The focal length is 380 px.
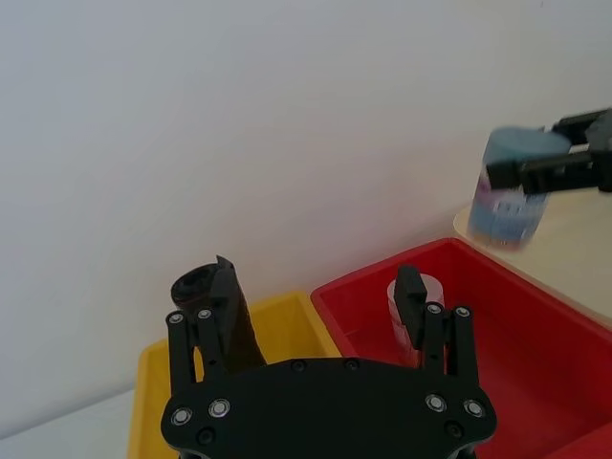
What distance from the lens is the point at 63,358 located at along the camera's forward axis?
39.9 centimetres

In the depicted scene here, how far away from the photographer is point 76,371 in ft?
1.348

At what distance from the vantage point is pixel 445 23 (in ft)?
1.242

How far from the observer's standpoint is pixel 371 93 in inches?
15.27

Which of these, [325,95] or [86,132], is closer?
[86,132]

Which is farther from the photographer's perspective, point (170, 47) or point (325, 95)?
point (325, 95)

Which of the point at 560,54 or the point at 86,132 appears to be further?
the point at 560,54

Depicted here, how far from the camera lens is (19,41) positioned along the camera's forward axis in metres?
0.277

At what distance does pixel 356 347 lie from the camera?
40.5 cm

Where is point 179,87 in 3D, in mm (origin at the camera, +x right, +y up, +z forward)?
(-109, 124, 325)

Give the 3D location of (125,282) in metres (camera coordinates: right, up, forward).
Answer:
(-0.179, -0.052, 0.374)

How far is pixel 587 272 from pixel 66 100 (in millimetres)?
556

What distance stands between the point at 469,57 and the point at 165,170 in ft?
1.125

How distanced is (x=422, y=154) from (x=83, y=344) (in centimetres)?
43.1

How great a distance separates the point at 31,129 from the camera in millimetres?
296

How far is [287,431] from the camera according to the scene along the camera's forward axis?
0.300 feet

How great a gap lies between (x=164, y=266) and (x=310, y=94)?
0.734ft
